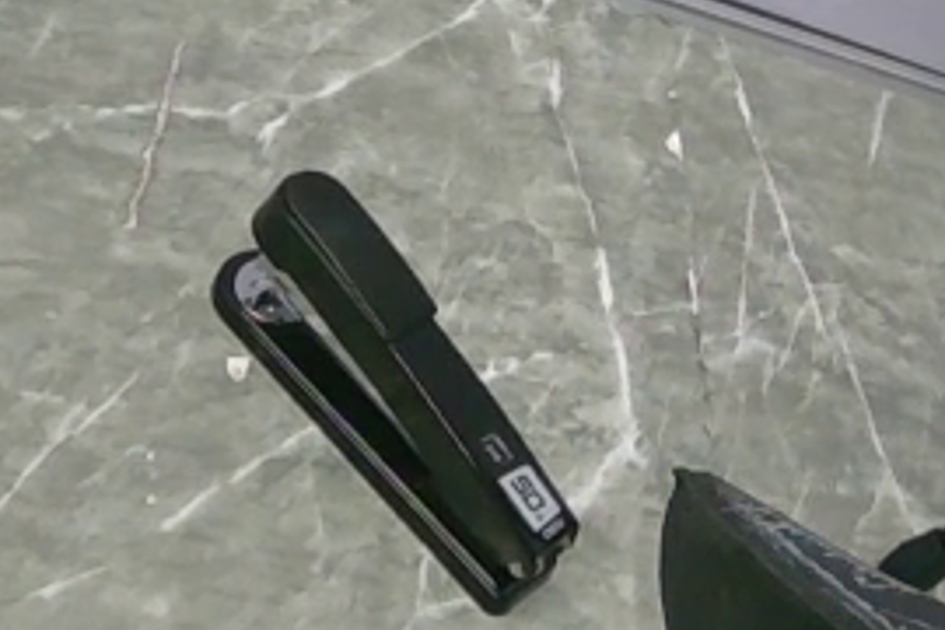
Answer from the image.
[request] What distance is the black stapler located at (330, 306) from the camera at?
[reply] Looks like 43.8 cm.
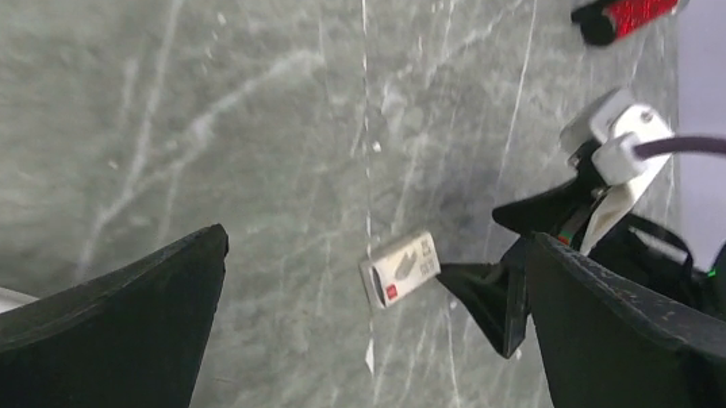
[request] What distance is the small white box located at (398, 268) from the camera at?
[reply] Looks like 36.0 cm.
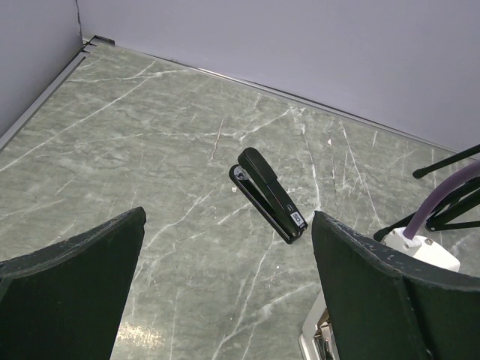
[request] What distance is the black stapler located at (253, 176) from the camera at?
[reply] Looks like 43.4 cm.
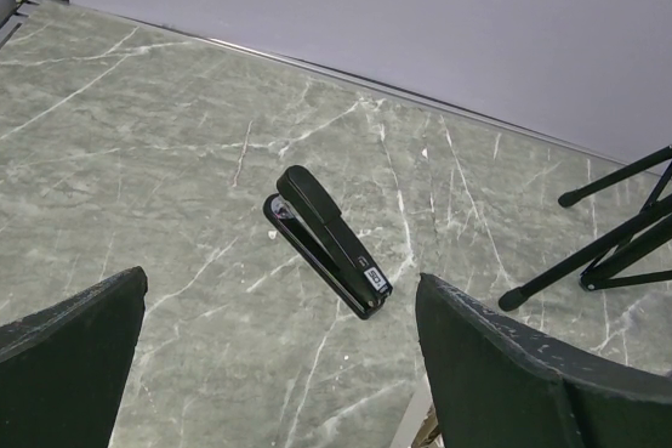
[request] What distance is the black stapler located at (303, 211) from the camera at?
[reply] Looks like 43.4 cm.
